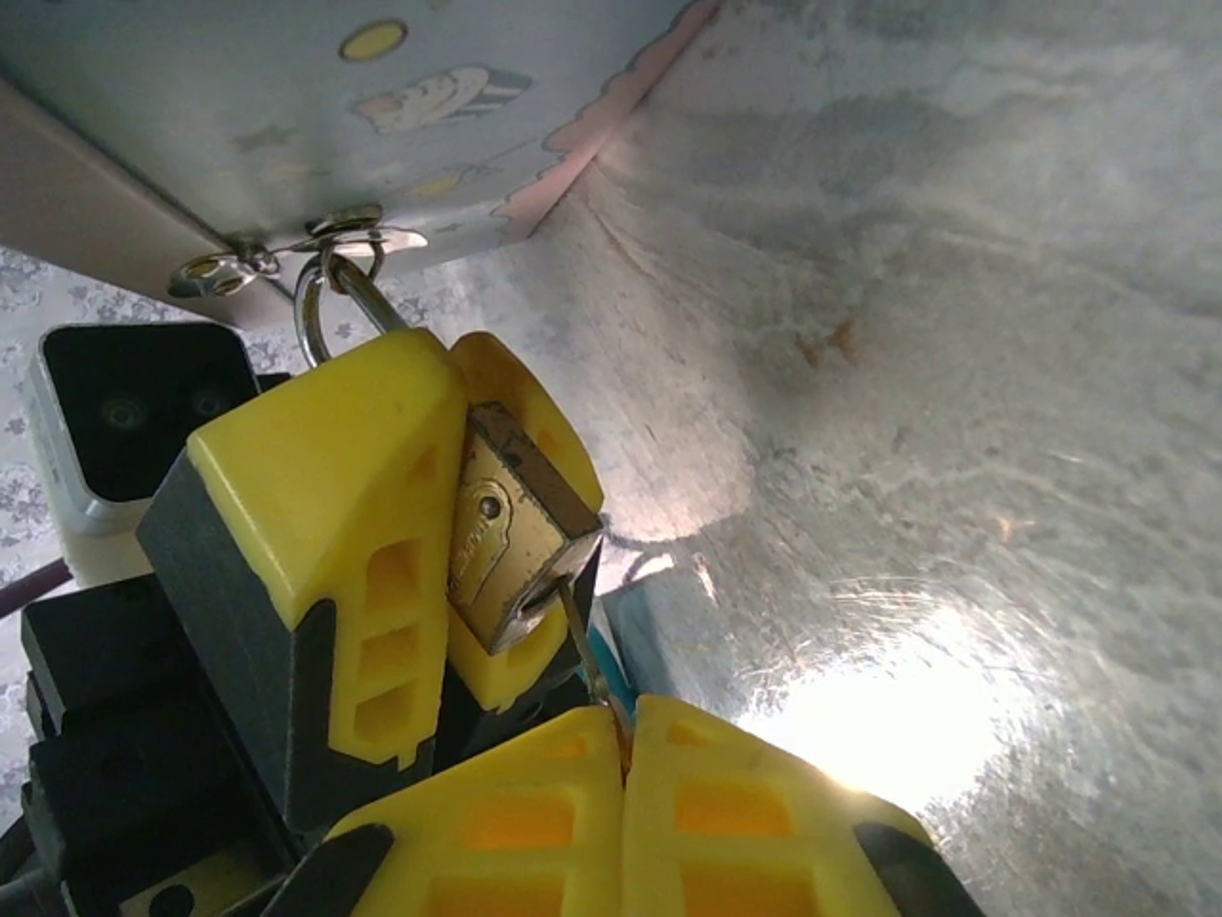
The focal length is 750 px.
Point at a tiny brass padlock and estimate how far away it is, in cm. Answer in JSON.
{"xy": [527, 533], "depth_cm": 8.8}
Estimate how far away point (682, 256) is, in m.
0.108
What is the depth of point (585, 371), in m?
0.190
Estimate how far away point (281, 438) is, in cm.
8.3
